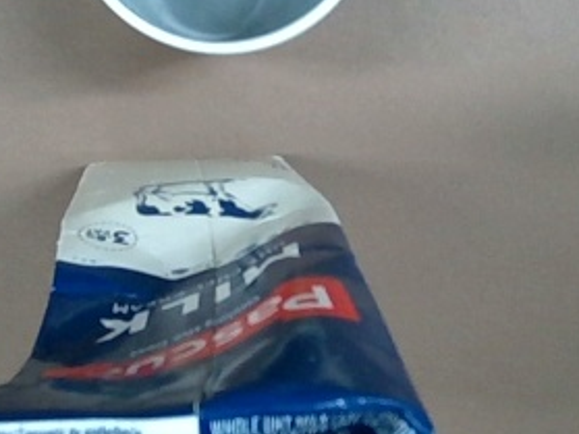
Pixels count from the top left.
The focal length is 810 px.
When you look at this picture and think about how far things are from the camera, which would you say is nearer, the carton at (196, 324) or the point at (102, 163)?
The closer one is the carton at (196, 324).
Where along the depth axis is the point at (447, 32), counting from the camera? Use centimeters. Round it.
31 centimeters from the camera.
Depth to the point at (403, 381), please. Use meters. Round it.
Around 0.12 meters.
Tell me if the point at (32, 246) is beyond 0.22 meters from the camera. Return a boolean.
True
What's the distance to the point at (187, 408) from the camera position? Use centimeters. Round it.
11 centimeters.
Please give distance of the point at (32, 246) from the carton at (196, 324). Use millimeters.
They're about 174 millimeters apart.
